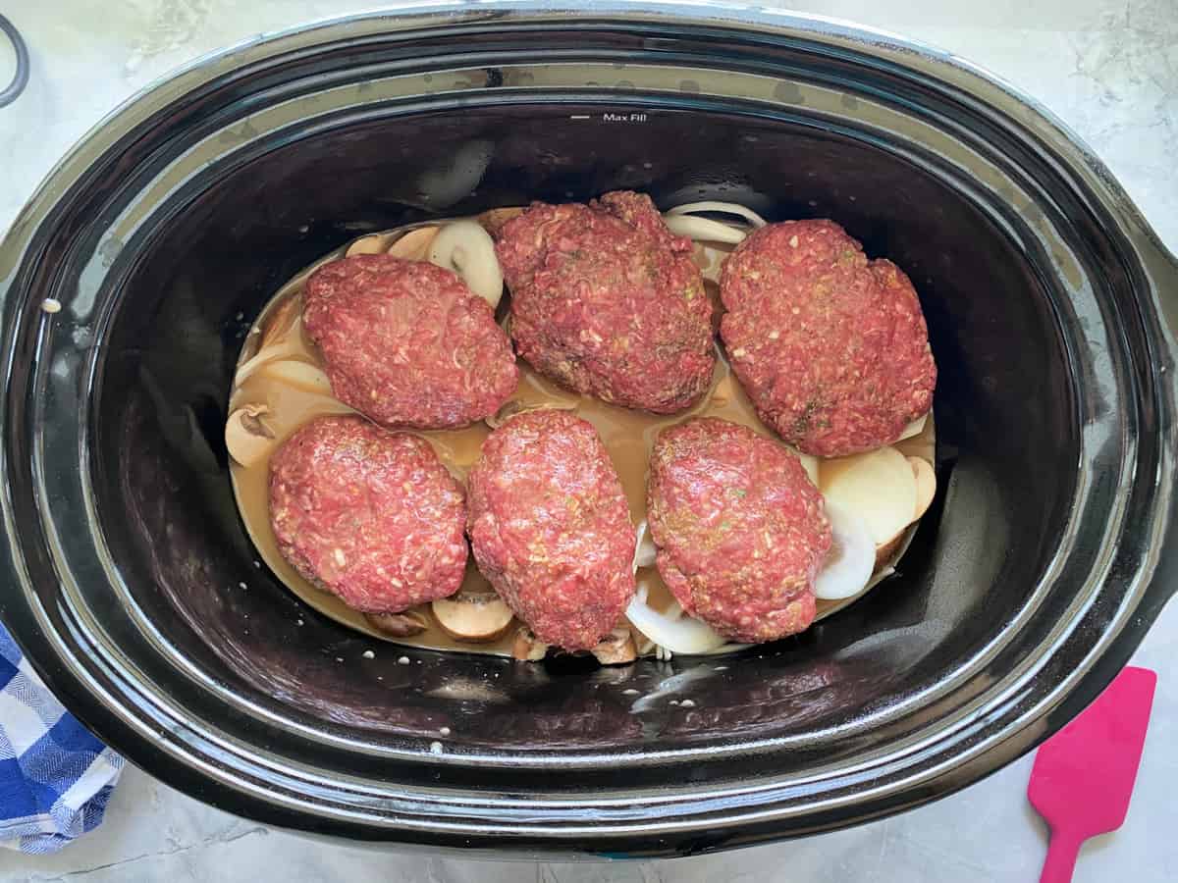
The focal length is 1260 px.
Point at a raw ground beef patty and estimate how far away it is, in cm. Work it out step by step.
Position in the image: (554, 528)
Endpoints: (525, 412), (584, 648)
Size in the image = √((584 - 525)² + (648 - 412)²) = 243 px
Physical size ≈ 8.7 cm
Distance from the camera = focal length · physical size / size in the image = 1260 · 8.7 / 243 = 45.1 cm
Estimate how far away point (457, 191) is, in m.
0.47
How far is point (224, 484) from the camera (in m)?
0.48
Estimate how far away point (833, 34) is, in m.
0.39
